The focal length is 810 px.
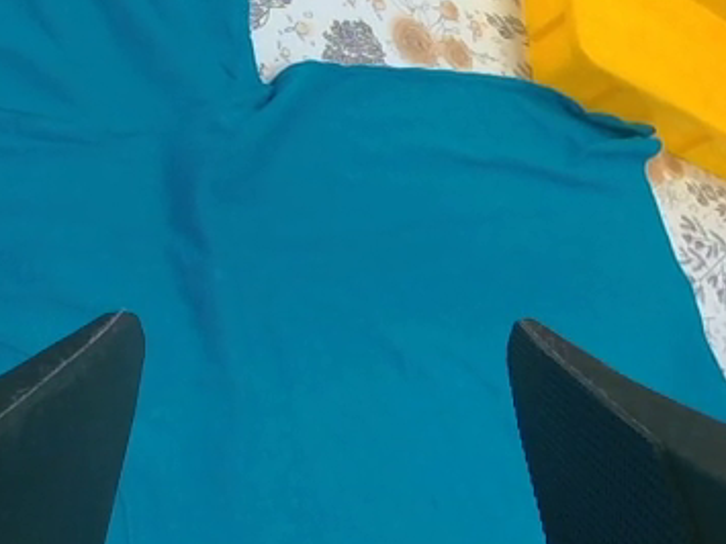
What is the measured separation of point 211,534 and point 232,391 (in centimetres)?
6.6

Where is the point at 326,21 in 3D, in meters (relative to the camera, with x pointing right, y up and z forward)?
(-0.024, 0.163, 0.515)

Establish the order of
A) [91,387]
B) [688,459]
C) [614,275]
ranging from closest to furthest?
[688,459], [91,387], [614,275]

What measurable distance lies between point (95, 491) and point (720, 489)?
0.090 metres

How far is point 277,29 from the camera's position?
487 mm

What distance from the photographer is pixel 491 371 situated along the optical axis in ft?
1.644

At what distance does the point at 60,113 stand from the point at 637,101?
44.4 centimetres

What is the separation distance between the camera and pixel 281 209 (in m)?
0.442

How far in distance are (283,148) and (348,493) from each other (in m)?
0.192

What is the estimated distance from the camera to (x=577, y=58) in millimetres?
589

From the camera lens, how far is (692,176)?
74.3 centimetres

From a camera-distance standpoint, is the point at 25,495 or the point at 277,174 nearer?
the point at 25,495

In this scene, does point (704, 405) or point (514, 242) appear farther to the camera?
point (704, 405)

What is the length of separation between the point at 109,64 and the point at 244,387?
0.179 m

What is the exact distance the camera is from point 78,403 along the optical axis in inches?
4.50

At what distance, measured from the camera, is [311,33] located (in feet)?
1.653

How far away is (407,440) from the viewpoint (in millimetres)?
447

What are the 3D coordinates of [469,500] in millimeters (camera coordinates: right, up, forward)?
(60, -128, 462)

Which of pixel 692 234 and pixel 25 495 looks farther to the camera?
pixel 692 234

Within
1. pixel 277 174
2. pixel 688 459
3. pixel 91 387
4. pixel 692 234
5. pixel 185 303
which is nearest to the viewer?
pixel 688 459

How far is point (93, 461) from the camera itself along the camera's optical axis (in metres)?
0.122

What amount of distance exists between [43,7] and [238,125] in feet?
0.383

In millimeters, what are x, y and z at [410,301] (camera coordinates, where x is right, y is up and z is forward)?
(27, -17, 479)
